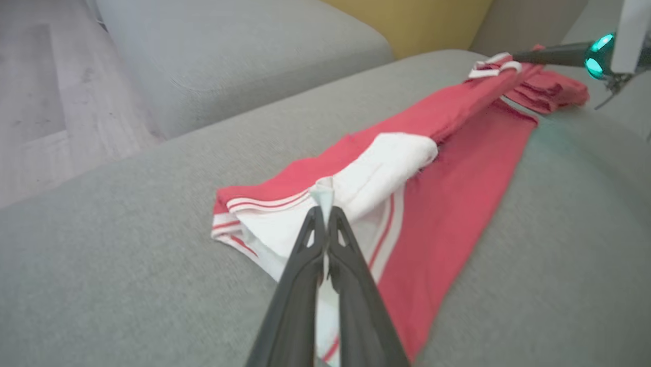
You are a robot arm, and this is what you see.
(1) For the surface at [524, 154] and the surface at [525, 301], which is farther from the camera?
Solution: The surface at [524, 154].
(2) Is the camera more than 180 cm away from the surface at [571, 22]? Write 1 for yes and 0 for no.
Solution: 0
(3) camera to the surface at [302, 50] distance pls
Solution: 53 cm.
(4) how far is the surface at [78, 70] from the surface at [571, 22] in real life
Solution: 187 cm.
